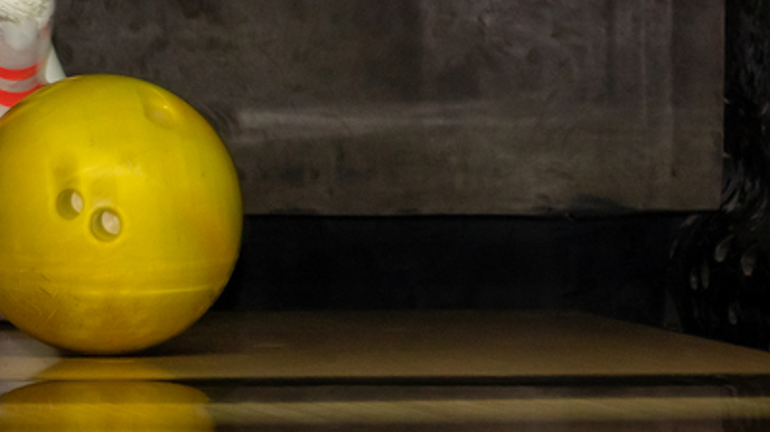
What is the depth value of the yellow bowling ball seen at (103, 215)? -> Approx. 2.29 metres
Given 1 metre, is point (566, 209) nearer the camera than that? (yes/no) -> No
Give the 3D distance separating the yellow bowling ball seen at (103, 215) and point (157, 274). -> Approx. 0.06 metres
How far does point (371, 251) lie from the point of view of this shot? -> Approx. 2.91 metres
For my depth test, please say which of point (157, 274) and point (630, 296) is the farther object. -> Point (630, 296)
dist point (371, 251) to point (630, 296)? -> Approx. 0.26 metres
